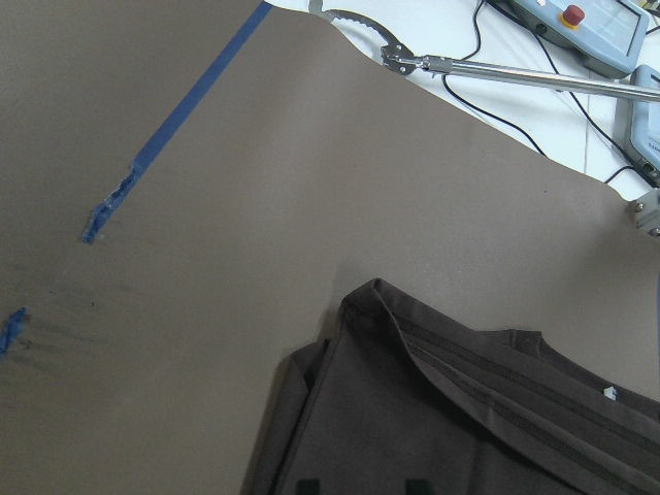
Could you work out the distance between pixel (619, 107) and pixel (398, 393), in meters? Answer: Approx. 0.656 m
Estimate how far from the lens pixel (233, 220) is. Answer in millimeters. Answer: Approx. 296 mm
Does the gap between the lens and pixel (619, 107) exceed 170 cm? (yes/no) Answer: No
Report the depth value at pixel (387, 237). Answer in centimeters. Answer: Approx. 33.0 cm
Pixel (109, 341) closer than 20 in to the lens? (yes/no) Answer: Yes
